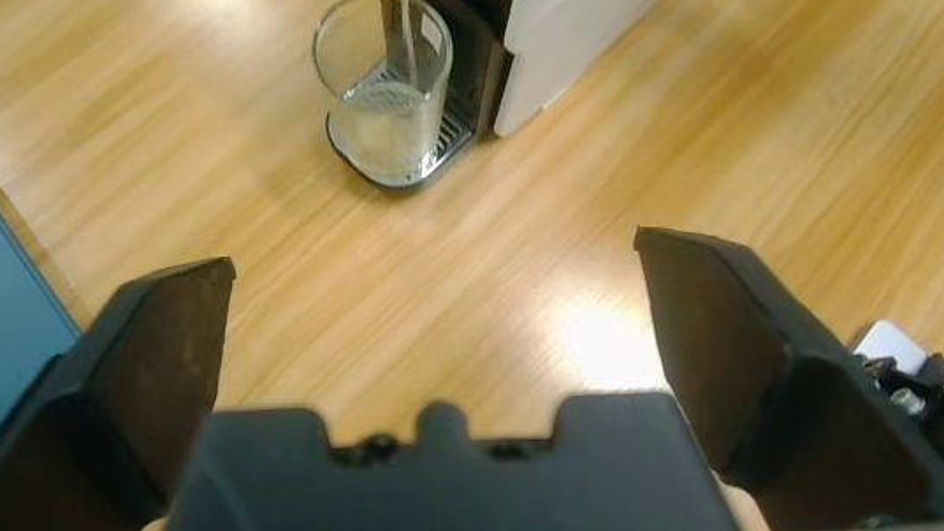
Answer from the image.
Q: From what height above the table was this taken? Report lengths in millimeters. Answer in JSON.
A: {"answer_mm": 338}
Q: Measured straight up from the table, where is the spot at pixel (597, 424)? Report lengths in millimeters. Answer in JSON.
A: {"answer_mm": 282}
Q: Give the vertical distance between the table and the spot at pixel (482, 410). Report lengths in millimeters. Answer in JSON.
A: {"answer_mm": 0}
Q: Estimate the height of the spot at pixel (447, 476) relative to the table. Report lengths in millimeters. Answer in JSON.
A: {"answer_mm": 285}
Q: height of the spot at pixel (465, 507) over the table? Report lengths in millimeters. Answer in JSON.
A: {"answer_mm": 287}
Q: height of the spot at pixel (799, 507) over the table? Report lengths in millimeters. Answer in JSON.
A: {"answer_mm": 259}
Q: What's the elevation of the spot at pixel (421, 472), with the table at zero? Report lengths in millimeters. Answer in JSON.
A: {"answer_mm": 284}
